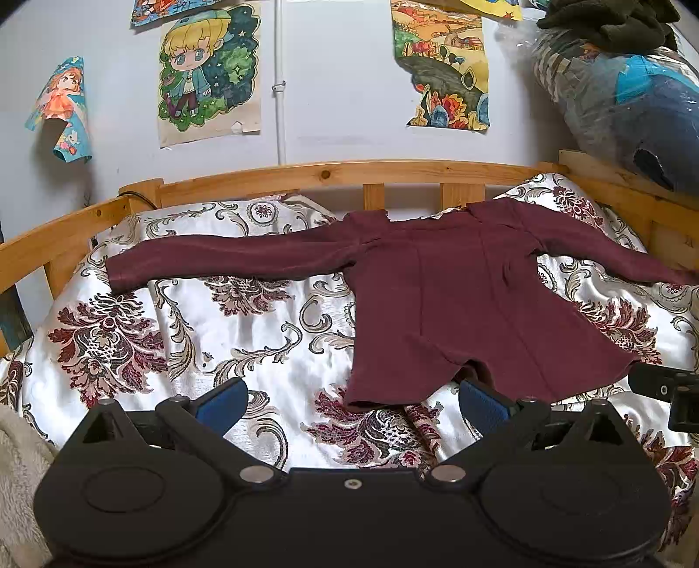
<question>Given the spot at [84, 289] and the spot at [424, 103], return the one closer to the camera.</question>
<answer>Should be the spot at [84, 289].</answer>
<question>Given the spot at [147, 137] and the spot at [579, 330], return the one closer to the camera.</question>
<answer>Should be the spot at [579, 330].</answer>
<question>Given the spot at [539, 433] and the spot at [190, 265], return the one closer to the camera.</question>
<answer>Should be the spot at [539, 433].</answer>
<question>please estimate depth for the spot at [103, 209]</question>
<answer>48.0 centimetres.</answer>
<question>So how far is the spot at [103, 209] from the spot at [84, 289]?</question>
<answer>About 26.0 centimetres apart.</answer>
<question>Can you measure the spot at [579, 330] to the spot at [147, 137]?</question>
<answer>It's about 94.7 centimetres.</answer>
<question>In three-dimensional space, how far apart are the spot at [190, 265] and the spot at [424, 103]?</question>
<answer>About 65.1 centimetres apart.</answer>
